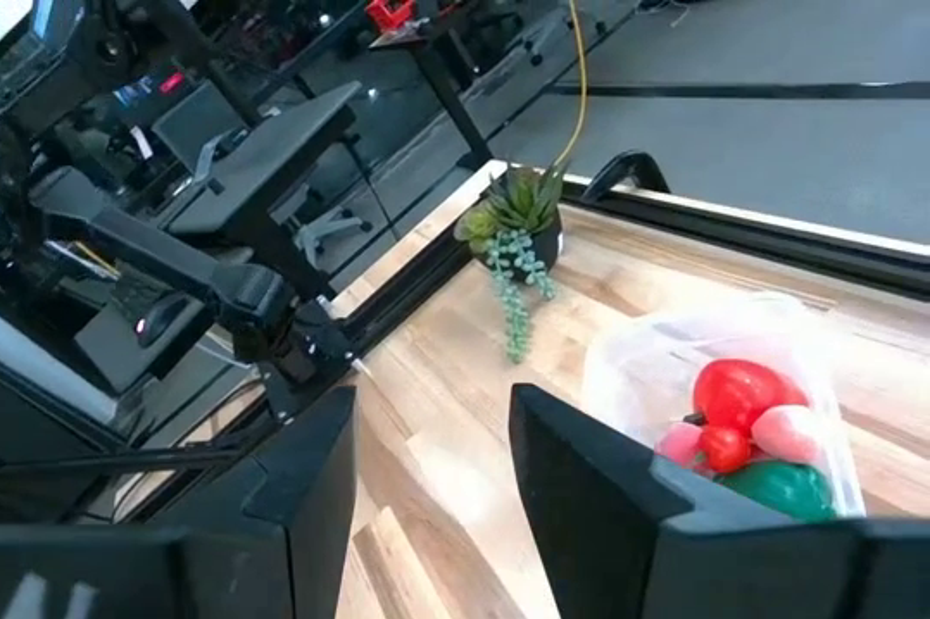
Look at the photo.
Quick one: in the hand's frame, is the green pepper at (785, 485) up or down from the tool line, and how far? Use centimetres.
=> 13 down
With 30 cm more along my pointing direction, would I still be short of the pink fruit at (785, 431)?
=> Nope.
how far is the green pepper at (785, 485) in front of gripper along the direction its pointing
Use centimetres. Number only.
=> 14
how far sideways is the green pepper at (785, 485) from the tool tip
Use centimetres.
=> 19 right
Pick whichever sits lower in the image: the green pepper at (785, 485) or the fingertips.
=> The green pepper at (785, 485).
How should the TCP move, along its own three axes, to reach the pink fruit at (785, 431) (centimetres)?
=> 19 right, 10 down, 15 forward
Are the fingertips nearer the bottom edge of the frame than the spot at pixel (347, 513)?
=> Nope.
